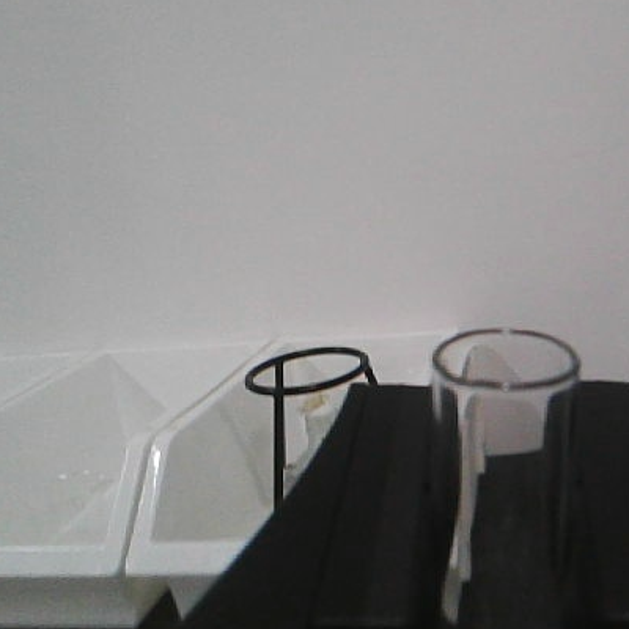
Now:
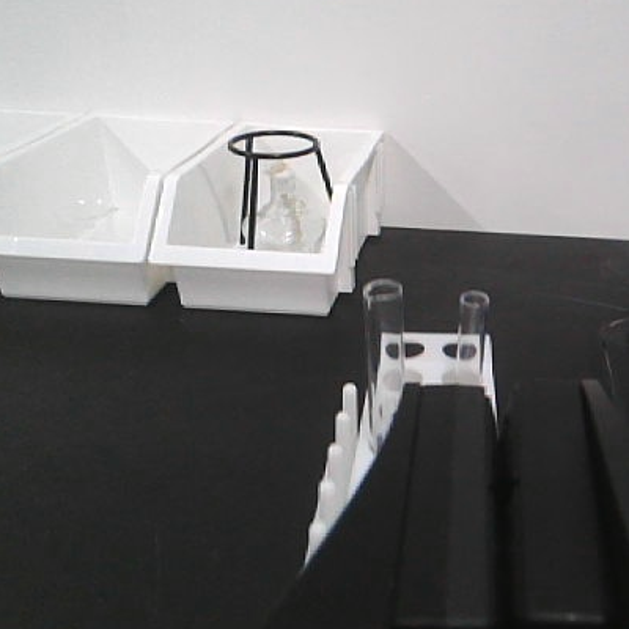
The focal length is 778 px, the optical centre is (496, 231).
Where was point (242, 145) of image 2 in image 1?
[270, 376]
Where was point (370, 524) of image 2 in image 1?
on the gripper
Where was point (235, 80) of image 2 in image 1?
[269, 287]
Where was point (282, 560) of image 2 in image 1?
out of view
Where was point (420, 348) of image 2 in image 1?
out of view
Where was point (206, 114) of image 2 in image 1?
[238, 333]
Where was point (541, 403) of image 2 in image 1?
on the gripper
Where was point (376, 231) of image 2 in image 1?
hidden
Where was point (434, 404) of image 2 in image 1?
on the gripper
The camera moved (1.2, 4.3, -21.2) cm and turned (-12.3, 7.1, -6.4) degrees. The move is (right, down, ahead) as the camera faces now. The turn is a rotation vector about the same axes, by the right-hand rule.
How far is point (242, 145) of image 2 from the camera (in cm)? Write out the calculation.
Match in image 1: (270, 376)
Lens distortion: small
Without the rotation = (270, 376) rotated by (12.3, -7.1, 6.4) degrees = (159, 178)
Parallax in x = 159 - 242 = -83 px
Pixels from centre = 159 - 496 = -337 px
Depth = (focal length * move right - pixels from centre * move ahead) / parallax = (778 * 1.2 - (-337) * (-21.2)) / (-83) = (933.6 - 7144.4) / (-83) = -6210.8 / (-83) = 74.8 cm
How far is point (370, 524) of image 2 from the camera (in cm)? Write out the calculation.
Match in image 1: it moves with the camera, so can't triangulate
Depth ~ 8.3 cm
